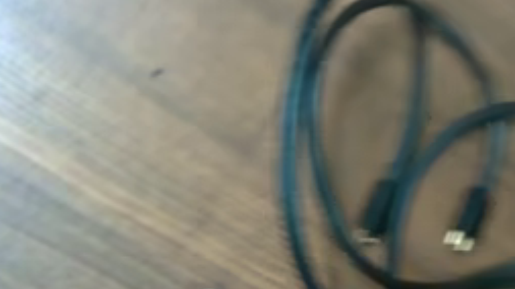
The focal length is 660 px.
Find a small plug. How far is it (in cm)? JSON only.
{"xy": [461, 235], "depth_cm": 28.9}
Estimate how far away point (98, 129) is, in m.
0.25
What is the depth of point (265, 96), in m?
0.26
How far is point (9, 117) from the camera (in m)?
0.24
